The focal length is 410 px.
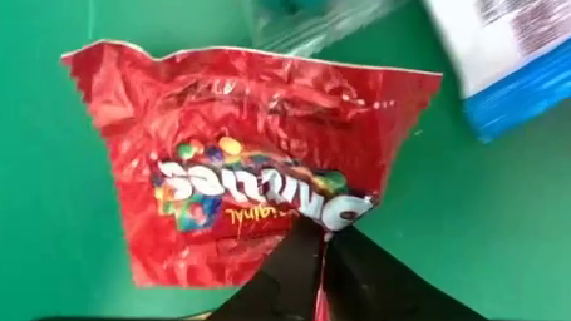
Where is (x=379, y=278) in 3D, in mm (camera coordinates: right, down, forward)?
(16, 21, 71)

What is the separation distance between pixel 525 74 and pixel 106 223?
11.7 cm

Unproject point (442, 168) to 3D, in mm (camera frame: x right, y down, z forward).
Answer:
(43, 2, 113)

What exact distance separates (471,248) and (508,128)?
0.039 metres

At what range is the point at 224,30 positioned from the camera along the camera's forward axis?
10.2cm

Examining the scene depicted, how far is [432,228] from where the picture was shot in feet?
0.388

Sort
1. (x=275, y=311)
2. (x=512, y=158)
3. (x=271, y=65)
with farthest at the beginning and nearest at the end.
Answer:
(x=512, y=158), (x=271, y=65), (x=275, y=311)

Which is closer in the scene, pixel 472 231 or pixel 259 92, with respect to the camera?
pixel 259 92

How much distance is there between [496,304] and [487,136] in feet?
0.189

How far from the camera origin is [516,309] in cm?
12.8

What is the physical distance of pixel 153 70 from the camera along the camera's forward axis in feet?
0.312

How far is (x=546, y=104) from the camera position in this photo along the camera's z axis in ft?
0.323

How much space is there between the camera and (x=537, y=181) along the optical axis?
0.380 ft

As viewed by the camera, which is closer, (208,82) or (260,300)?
(260,300)

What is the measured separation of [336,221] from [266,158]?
0.074 ft

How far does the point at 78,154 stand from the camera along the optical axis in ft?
0.360

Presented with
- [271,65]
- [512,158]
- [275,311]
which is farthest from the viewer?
[512,158]

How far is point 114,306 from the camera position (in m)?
0.124

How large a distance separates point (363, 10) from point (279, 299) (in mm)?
67

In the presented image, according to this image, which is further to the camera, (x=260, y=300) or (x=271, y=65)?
(x=271, y=65)

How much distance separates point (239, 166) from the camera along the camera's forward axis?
0.328 feet

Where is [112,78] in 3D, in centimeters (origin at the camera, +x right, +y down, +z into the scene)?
(-4.2, -2.0, 9.6)
